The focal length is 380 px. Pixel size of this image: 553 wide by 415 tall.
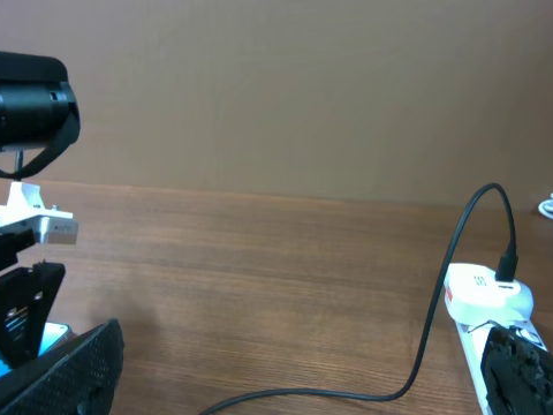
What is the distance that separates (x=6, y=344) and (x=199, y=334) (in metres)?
0.147

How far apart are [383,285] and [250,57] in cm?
38.8

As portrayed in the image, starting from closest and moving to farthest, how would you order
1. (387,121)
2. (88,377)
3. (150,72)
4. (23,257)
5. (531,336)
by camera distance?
(88,377), (531,336), (23,257), (387,121), (150,72)

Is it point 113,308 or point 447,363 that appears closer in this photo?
point 447,363

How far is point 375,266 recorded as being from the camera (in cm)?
45.6

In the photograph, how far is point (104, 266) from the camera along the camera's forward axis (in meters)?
0.466

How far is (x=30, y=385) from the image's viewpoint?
0.067 meters

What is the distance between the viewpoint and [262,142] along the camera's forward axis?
0.627m

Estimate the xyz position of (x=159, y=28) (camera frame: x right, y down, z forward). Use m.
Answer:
(-0.177, -0.274, 0.581)

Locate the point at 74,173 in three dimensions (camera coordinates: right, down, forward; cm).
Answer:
(-37.4, -6.3, 72.1)

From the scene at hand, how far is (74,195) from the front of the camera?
26.28 inches

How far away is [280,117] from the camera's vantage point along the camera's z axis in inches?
23.76

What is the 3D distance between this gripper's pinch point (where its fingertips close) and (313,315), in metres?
0.295

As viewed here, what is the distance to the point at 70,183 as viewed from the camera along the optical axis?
0.718 metres

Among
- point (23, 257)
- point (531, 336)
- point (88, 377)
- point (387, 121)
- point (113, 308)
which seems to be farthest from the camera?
point (387, 121)

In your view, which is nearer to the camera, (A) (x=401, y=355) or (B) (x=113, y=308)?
(A) (x=401, y=355)

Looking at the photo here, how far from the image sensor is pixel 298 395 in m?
0.295

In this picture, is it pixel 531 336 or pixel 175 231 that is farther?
pixel 175 231

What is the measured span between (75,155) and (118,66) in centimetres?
19.2

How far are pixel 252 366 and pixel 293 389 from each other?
0.042m

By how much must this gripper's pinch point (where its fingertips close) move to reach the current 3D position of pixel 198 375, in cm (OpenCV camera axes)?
(-7.1, 10.6, 22.3)

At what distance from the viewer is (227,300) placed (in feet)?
1.330

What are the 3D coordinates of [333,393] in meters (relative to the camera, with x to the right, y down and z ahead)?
(0.046, 0.149, 0.295)

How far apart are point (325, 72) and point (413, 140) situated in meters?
0.174

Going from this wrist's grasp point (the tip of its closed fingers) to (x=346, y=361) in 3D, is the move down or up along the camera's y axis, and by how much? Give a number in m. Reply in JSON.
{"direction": "down", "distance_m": 0.101}

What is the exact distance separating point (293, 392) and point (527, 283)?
0.312 metres

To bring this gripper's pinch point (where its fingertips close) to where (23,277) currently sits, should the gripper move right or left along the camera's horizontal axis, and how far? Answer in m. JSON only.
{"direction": "left", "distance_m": 0.186}
